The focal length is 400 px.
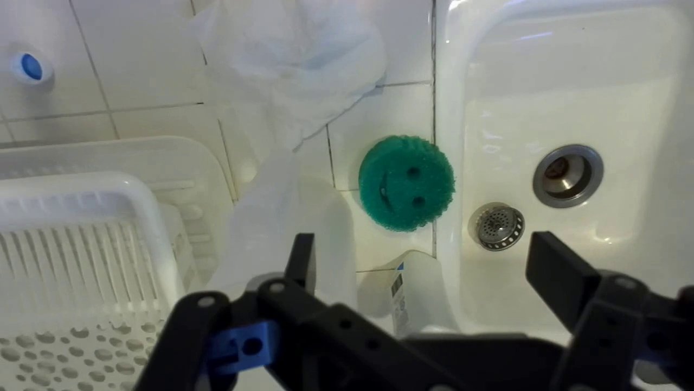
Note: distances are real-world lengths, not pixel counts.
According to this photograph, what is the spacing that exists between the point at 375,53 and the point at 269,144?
13.9cm

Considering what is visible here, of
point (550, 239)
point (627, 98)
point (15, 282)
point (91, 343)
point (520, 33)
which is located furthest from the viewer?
point (627, 98)

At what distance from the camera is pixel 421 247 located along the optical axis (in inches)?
18.52

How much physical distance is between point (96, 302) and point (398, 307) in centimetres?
34.8

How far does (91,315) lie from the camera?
46.9 cm

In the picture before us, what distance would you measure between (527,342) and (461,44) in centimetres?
34.1

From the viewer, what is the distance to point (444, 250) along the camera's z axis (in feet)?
1.546

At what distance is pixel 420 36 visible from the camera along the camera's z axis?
375mm

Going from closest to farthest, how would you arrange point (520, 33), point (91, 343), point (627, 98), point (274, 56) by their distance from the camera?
point (274, 56)
point (91, 343)
point (520, 33)
point (627, 98)

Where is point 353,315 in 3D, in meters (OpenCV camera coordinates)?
(0.001, 0.028, 0.095)

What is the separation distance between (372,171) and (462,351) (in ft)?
1.004

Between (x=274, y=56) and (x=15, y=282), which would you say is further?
(x=15, y=282)

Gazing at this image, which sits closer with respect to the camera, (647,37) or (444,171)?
(444,171)

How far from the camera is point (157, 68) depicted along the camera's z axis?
38.8cm

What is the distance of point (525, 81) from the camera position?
577mm

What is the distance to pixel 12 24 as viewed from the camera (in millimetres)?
374

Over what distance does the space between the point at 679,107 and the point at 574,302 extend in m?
0.613

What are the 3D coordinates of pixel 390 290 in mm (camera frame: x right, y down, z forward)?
(48, 108, 469)

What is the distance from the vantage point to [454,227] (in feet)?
1.508

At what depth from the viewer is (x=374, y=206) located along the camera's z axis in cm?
40.6

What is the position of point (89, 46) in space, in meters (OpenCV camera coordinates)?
(-0.248, -0.145, 0.380)

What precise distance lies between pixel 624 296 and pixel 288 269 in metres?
0.097

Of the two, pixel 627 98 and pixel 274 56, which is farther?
pixel 627 98
